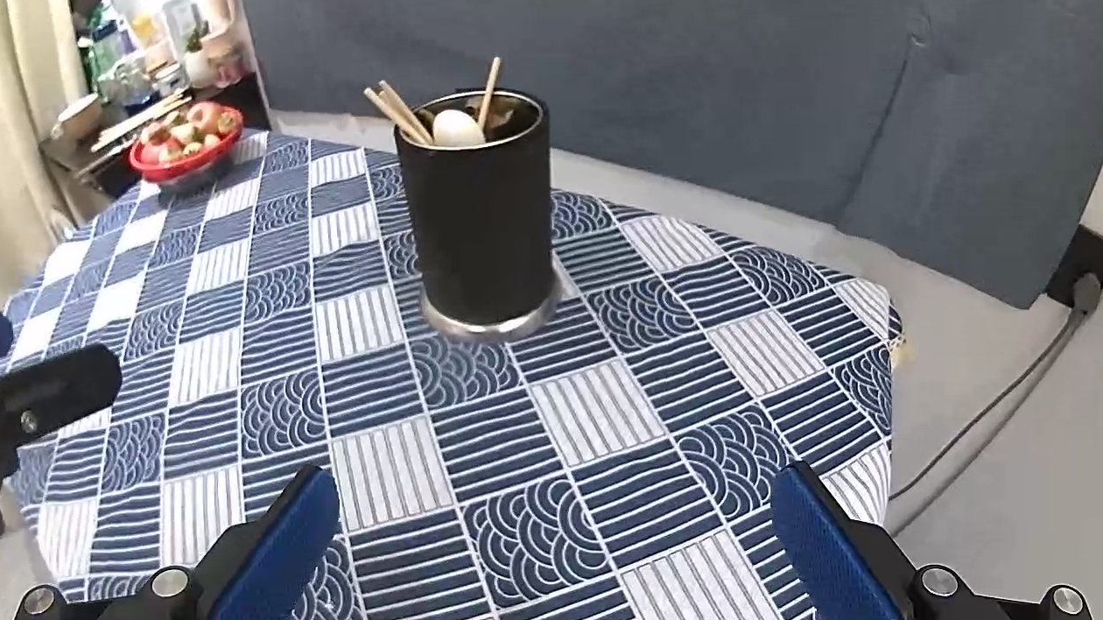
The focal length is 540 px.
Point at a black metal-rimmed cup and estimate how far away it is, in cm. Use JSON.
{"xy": [478, 203], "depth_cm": 33.8}
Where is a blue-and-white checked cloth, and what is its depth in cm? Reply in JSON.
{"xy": [556, 610], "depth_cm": 27.1}
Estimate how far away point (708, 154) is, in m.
0.519
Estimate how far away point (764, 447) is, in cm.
34.0
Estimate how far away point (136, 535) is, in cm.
28.6
